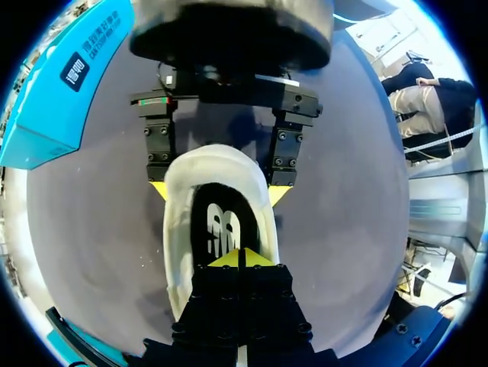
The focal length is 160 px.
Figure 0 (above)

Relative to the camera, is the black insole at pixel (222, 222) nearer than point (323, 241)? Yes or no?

yes

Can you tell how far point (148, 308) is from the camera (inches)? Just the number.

5.8

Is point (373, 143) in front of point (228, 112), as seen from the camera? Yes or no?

no

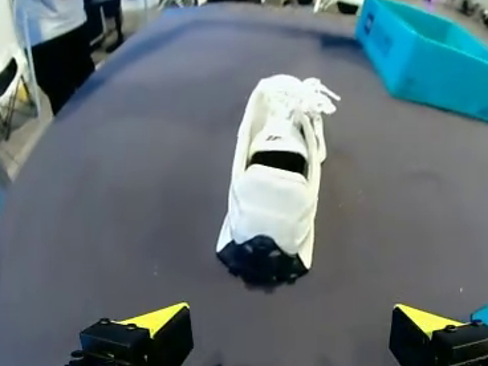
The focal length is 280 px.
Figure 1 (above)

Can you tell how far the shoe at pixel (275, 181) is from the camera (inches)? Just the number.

6.9

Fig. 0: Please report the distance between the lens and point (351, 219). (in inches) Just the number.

7.7

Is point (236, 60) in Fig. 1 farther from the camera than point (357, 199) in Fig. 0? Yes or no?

yes

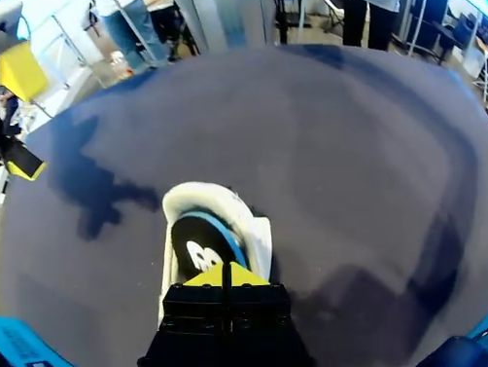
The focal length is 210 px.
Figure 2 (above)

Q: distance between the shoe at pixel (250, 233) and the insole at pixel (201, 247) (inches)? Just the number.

1.3

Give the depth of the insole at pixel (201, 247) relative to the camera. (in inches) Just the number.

5.0

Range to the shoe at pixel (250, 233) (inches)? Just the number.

4.9

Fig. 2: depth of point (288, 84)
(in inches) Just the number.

12.5

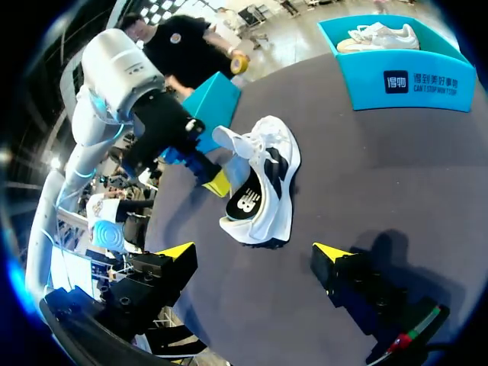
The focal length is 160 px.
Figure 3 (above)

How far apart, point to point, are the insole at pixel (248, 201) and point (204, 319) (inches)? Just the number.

14.7

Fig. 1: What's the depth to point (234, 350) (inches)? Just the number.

8.2

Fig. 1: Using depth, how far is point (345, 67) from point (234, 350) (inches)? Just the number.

22.0

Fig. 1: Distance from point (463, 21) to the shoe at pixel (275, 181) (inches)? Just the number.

281.9

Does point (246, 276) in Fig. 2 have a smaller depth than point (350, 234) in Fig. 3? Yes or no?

yes

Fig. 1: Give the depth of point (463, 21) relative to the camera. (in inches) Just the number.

159.0

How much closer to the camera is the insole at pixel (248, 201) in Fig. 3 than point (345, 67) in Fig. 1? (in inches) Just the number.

10.5

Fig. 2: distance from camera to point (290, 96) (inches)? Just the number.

11.9

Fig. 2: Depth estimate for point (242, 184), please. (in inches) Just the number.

9.9

